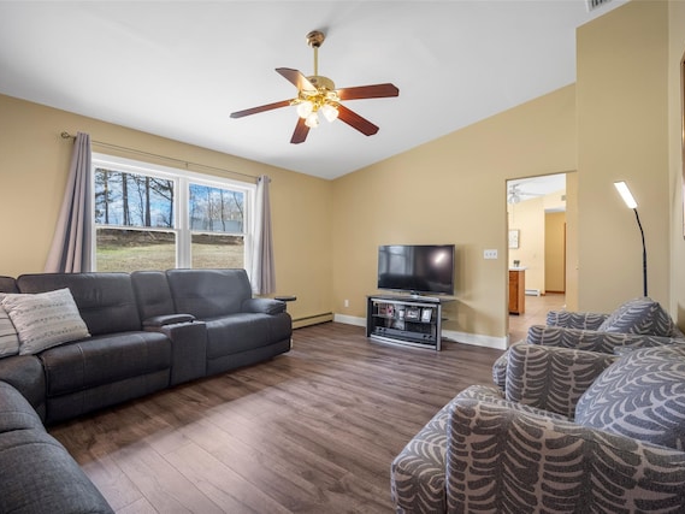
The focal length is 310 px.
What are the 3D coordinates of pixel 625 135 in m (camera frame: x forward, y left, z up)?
(2.64, -2.31, 1.00)

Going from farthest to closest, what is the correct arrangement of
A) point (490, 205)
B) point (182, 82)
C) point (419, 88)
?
point (490, 205), point (419, 88), point (182, 82)

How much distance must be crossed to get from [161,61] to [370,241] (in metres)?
3.54

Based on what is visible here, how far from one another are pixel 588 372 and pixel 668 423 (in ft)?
2.18

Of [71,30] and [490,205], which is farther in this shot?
[490,205]

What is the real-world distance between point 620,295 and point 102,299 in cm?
440

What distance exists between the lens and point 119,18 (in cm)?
204

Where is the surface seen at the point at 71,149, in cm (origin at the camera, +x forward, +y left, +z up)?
(290, 257, 102)

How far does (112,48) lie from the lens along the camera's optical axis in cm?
225

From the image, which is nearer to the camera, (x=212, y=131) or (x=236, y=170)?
(x=212, y=131)

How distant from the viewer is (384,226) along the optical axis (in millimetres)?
4971

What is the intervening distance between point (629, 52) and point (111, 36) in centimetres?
397

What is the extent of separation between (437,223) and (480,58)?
2061 millimetres

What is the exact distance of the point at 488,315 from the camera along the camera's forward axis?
406 centimetres

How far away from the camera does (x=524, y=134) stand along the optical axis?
12.4 feet

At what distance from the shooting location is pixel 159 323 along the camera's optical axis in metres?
2.69

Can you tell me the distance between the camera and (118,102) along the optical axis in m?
2.84

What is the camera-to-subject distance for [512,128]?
387 centimetres

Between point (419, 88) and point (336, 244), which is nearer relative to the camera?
point (419, 88)

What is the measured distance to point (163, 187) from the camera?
366 cm

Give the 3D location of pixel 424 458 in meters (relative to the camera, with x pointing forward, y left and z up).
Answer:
(1.07, -0.27, -0.68)

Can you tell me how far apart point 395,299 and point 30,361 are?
362 centimetres

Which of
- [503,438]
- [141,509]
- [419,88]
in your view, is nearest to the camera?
[503,438]
